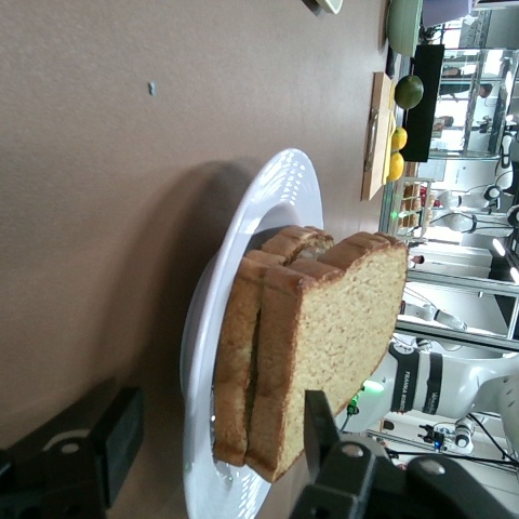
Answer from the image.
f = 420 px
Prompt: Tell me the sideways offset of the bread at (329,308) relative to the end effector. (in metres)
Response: Right by 0.048 metres

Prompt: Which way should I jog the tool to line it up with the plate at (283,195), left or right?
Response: Right

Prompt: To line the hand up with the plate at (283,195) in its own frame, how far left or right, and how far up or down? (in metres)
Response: Right by 0.029 metres; up by 0.094 metres

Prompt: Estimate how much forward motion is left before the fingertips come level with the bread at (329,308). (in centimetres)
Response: 3.8 centimetres

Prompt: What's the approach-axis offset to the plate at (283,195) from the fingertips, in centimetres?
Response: 7.3 centimetres

